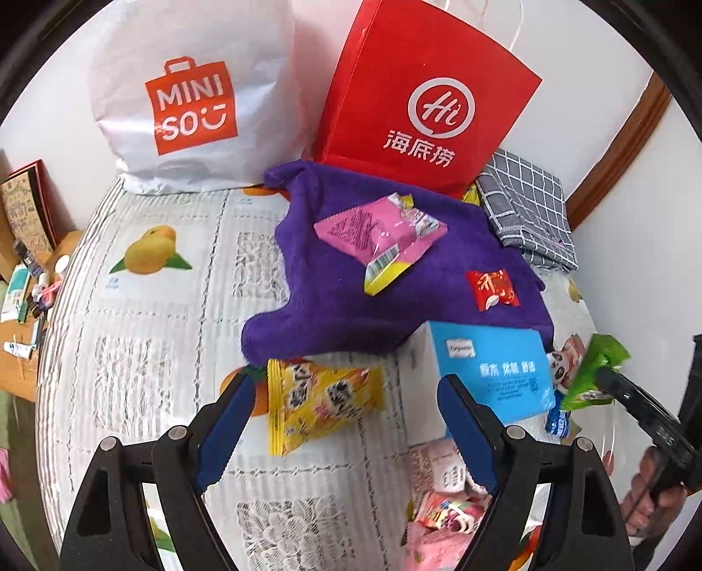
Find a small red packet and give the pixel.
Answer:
(492,290)

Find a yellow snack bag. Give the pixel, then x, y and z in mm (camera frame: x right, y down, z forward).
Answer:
[320,400], at (-15, 57, 155)

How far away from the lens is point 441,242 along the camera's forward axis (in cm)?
33.5

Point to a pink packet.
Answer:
(377, 233)

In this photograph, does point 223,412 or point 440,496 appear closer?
point 223,412

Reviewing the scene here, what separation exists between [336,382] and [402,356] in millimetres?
84

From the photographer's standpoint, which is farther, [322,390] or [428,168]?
[428,168]

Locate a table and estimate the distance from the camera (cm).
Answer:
(145,334), 17.2 cm

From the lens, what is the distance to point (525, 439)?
0.205 feet

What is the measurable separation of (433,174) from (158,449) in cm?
38.7

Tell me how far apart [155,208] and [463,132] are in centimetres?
37.6

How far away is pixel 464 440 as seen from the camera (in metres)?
0.079

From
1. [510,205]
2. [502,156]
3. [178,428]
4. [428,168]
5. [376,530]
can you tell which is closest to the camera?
[178,428]

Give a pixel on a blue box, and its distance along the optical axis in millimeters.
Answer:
[492,374], 182 millimeters

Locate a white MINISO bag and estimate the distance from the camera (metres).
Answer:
(193, 97), 0.161 metres

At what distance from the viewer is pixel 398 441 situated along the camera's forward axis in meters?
0.195

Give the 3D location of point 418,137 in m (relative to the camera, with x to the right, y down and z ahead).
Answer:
(0.087, -0.202, 0.271)

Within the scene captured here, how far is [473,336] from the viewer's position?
19.6 cm

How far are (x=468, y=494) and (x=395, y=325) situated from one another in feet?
0.520

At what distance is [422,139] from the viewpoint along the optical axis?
0.274m

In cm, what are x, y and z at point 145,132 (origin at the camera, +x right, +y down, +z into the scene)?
(-20.1, -17.3, 17.0)

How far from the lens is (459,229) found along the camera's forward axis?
14.22 inches

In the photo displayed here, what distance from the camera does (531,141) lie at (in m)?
0.380
